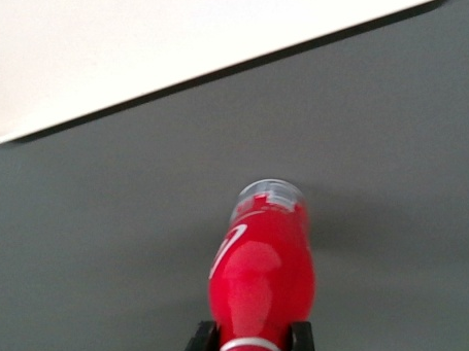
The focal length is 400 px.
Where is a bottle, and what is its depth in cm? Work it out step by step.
Position in the image: (258, 280)
Endpoints: (211, 312), (309, 312)
Apparent span = 309 − 211 = 98 px
True span ≈ 3.9 cm
Depth = focal length × true span ÷ apparent span = 400 × 3.9 ÷ 98 = 15.9 cm
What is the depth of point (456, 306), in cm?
30.2
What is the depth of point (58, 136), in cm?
28.9
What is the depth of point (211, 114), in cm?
27.2
